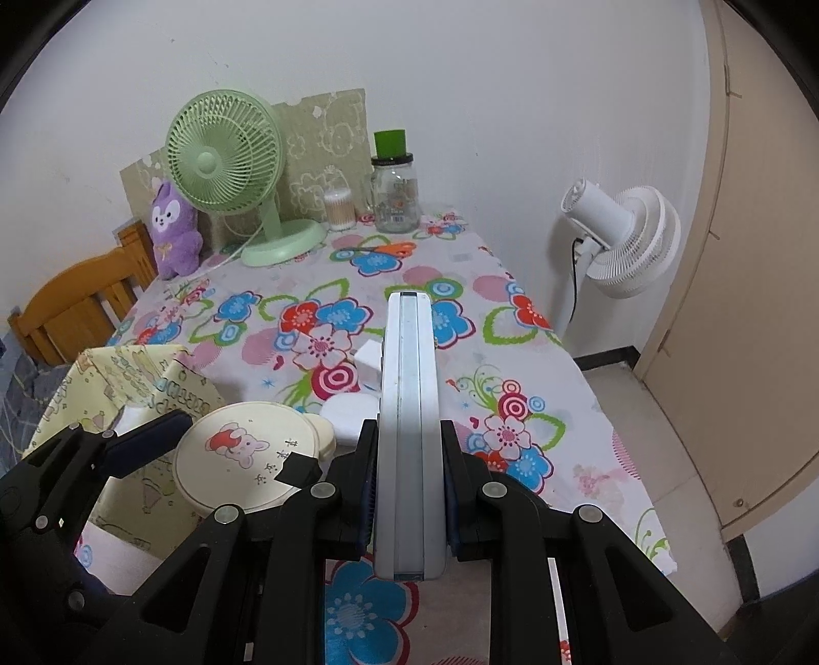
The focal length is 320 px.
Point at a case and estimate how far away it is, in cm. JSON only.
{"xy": [241, 456], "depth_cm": 12.1}
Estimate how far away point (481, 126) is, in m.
0.531
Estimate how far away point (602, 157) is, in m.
0.577
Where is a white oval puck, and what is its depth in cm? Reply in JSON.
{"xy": [353, 415], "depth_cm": 24.3}
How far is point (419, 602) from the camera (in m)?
0.151
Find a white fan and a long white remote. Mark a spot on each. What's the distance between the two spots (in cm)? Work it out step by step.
White fan: at (620, 240), depth: about 53.4 cm
Long white remote: at (410, 368), depth: about 11.6 cm
Difference across the image: about 51.7 cm
Depth difference = 53.4 - 11.6 = 41.8 cm
Distance = sqrt(difference across the image^2 + depth difference^2) = sqrt(51.7^2 + 41.8^2) = 66.5 cm
